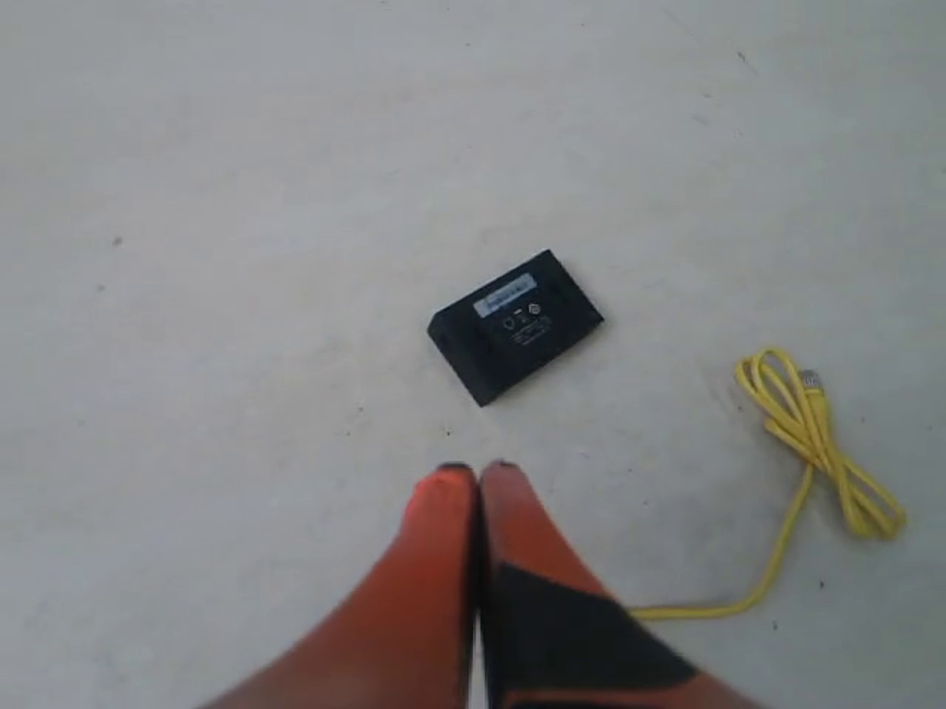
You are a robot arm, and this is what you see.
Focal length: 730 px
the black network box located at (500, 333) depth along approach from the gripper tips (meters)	0.257
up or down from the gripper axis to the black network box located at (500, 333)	down
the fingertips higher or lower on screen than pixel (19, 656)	higher
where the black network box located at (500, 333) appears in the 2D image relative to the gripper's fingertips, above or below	above
